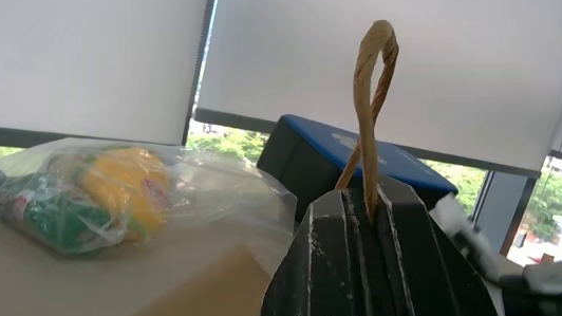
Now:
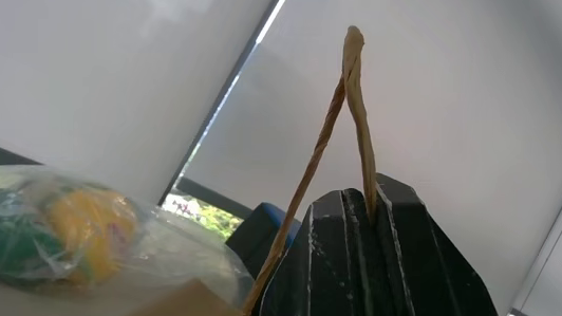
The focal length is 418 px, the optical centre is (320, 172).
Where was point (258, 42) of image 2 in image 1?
out of view
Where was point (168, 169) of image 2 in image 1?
[180, 100]
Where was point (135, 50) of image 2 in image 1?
out of view
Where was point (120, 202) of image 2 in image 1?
[145, 156]
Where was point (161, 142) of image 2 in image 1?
[163, 77]
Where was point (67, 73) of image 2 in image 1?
[45, 33]
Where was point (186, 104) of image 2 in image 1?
[175, 30]
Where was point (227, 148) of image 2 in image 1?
[231, 65]
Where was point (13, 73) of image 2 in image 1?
out of view
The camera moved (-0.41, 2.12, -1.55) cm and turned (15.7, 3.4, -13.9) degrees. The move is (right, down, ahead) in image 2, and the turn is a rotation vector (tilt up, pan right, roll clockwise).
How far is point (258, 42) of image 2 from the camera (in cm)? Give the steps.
Match in image 1: out of view, so can't triangulate
Depth ≈ 77.3 cm
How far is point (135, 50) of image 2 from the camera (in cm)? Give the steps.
Match in image 1: out of view, so can't triangulate
Depth ≈ 66.0 cm
